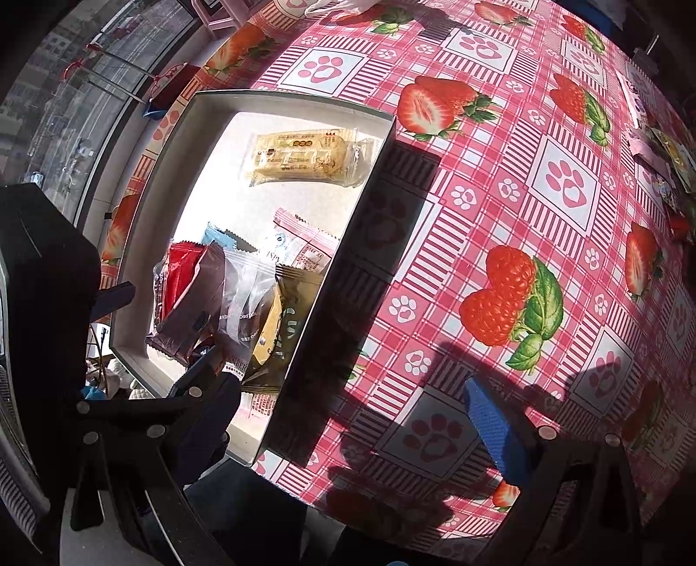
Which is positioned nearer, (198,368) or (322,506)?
(198,368)

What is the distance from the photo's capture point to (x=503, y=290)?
6.98 inches

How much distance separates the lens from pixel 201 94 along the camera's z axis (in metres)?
0.180

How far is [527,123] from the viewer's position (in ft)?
0.538

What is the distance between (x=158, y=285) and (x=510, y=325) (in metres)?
0.302

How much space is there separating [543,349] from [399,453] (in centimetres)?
14.4

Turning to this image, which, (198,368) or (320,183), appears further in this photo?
(320,183)

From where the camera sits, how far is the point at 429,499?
18.7cm

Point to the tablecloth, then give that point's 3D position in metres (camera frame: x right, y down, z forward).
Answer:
(478, 209), at (0.096, -0.066, 0.177)

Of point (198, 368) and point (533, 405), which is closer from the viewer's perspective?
point (198, 368)

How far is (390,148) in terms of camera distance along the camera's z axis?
0.184m

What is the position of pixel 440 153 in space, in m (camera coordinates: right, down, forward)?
(0.071, -0.114, 0.183)

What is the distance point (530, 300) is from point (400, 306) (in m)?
0.104

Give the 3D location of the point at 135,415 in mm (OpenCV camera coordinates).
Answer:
(-71, 39, 60)

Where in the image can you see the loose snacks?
(665,152)

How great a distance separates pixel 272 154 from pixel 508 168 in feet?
0.630

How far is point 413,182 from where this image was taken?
187mm

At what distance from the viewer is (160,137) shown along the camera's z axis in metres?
0.196

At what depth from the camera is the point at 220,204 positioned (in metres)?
0.211
